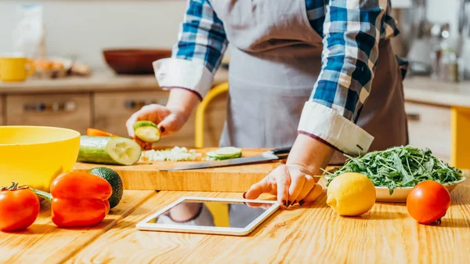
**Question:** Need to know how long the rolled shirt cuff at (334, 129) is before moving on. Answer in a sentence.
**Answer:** It's 0.13 m long.

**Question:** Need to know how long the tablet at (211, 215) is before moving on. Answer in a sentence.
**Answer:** It's 0.22 m long.

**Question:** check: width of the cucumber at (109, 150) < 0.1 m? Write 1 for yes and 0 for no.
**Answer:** 1

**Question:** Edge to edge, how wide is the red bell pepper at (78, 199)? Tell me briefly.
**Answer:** 0.08 m wide.

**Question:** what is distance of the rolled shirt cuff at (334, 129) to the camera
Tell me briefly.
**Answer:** 1.86 m from the camera.

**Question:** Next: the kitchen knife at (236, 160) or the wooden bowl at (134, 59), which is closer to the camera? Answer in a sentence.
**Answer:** The closer one is the kitchen knife.

